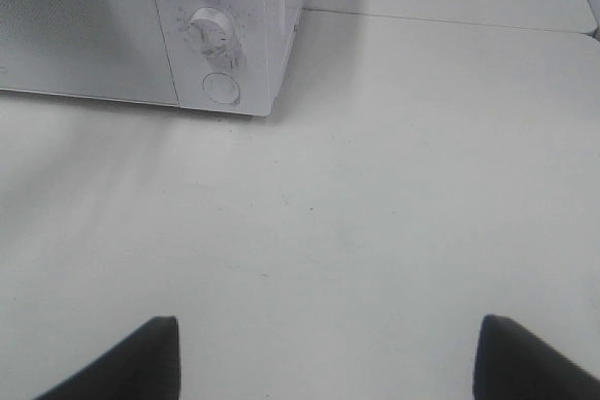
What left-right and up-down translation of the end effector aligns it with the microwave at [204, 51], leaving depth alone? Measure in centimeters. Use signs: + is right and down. (-10.1, -4.9)
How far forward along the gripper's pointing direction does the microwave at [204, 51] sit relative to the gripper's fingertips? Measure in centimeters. 37.2
